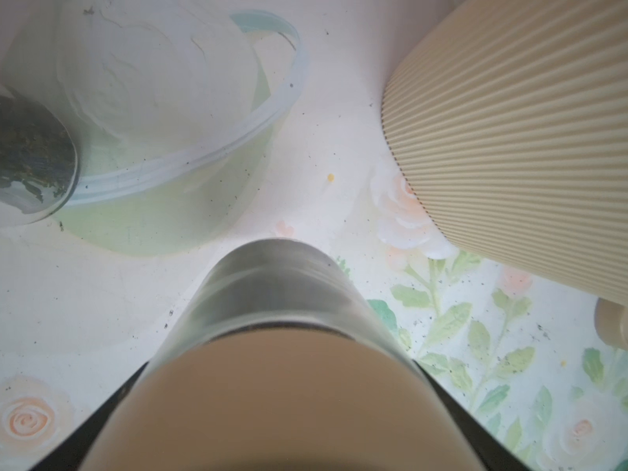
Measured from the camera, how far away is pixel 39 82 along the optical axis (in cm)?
16.2

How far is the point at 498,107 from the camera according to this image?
0.143m

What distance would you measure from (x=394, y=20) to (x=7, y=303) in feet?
1.235

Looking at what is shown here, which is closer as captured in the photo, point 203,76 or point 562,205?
point 562,205

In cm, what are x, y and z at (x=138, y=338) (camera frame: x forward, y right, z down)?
(20.1, -14.3, 7.8)

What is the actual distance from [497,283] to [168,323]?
0.325 m

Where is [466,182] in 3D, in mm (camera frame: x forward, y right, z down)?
(195, 103, -34)

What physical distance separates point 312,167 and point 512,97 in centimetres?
13.3

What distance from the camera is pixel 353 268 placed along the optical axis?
0.251 metres

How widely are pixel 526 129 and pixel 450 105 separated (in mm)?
44

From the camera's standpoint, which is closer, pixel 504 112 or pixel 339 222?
pixel 504 112

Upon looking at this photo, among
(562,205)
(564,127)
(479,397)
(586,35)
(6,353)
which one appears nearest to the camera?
(586,35)

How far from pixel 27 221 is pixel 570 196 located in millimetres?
333

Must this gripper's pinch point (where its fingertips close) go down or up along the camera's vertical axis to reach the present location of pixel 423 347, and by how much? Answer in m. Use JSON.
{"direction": "down", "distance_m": 0.057}

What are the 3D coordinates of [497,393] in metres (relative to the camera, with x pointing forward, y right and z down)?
(0.321, 0.198, 0.162)

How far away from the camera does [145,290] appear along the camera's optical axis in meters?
0.200

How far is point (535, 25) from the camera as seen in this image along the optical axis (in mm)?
117

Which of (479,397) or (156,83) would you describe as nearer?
(156,83)

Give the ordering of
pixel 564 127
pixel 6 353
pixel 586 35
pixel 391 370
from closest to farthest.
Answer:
1. pixel 391 370
2. pixel 586 35
3. pixel 564 127
4. pixel 6 353

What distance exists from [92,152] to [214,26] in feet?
0.426

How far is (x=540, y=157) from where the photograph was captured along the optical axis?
0.140 m

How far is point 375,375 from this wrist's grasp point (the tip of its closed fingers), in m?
0.046

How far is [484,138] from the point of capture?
0.524 feet

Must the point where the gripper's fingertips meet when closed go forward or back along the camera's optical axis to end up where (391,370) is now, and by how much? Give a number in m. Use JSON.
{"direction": "back", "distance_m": 0.031}

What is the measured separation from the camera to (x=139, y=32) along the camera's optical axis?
0.178 m

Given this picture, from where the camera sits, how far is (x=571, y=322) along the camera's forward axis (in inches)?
13.40

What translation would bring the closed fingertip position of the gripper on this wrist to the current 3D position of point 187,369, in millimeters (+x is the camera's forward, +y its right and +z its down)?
(-40, -16, -20)
